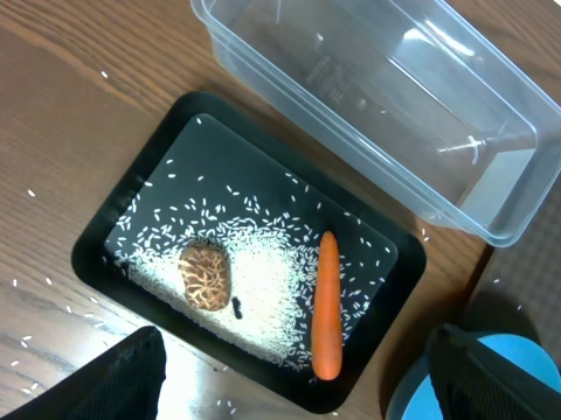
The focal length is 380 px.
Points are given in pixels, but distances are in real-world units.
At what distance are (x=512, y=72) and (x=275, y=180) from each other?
0.223 metres

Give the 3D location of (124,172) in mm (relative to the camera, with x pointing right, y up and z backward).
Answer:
(-140, 34, -348)

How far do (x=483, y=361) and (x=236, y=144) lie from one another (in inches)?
12.40

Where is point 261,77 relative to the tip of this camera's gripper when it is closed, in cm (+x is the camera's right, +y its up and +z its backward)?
(-1.8, 13.9, -20.7)

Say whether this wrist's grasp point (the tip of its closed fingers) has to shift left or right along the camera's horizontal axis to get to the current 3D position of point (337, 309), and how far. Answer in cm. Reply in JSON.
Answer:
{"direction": "right", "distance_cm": 5.0}

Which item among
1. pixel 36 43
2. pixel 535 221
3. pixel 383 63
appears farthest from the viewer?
pixel 535 221

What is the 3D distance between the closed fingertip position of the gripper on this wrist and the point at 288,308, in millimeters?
282

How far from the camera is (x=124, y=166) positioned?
1.143ft

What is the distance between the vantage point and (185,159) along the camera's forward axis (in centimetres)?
35.4

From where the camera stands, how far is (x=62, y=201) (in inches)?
13.42

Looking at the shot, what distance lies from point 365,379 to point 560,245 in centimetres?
27.1

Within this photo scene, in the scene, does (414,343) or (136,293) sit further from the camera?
(414,343)

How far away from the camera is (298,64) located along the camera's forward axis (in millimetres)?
370

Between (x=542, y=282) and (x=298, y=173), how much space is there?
306mm

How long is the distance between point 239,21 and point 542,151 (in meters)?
0.306

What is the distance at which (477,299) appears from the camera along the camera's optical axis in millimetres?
400

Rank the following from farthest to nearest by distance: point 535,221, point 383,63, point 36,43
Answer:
1. point 535,221
2. point 383,63
3. point 36,43

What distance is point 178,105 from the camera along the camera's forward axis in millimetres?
331

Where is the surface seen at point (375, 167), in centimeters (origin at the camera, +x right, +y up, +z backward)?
(8.1, 3.6, -32.1)

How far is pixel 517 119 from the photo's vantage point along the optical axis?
343 millimetres

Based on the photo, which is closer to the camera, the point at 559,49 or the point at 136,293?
the point at 136,293

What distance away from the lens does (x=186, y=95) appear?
332 millimetres

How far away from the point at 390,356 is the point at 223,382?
17.1 cm

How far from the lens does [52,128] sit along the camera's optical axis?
339mm

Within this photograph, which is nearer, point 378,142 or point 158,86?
point 158,86

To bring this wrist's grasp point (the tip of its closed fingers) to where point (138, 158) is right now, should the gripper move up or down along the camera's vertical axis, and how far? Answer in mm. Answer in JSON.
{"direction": "up", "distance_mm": 78}

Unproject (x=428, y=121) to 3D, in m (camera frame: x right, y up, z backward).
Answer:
(0.156, 0.093, -0.393)
